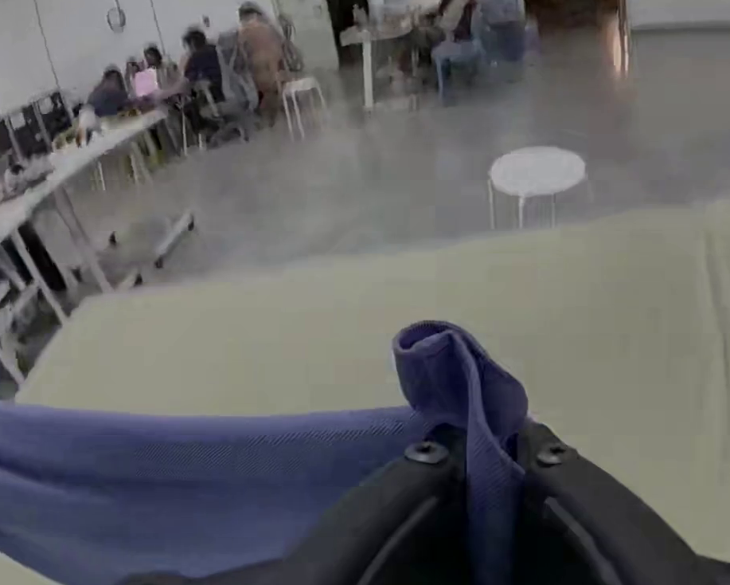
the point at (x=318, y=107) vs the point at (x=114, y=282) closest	The point at (x=114, y=282)
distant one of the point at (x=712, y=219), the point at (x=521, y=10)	The point at (x=521, y=10)
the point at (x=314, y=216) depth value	8.4 feet
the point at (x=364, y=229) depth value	7.4 feet
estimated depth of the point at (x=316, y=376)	2.7 feet
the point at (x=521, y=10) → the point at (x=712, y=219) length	18.7 feet
